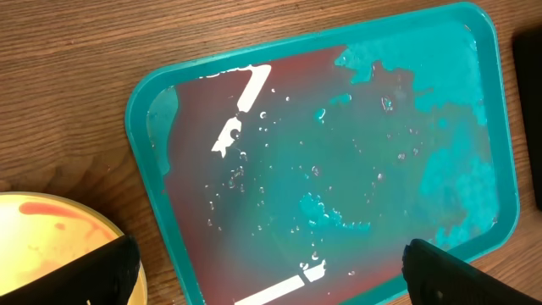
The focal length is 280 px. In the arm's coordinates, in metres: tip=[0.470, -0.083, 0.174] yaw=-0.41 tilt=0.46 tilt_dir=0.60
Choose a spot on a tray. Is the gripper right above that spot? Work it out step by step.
Tray: at (145, 127)
Spot straight below the gripper: (224, 176)
Gap right in the image ≈ -0.069 m
Gap up in the image ≈ 0.045 m
Image right, in the arm's axes = (cos(yaw), sin(yaw)) = (cos(-0.41), sin(-0.41)) = (0.917, -0.399)
Image up, in the arm's axes = (-sin(yaw), cos(yaw)) = (0.399, 0.917)
Move = gap right · image right + gap up · image up = -0.069 · (0.917, -0.399) + 0.045 · (0.399, 0.917) = (-0.045, 0.069) m
Goal = tip + move = (0.470, -0.083) + (-0.045, 0.069) = (0.425, -0.014) m
Distance to move = √((-0.045)² + 0.069²) = 0.082 m
Lined up (within 0.02 m)? 0.082 ≥ 0.02, so no
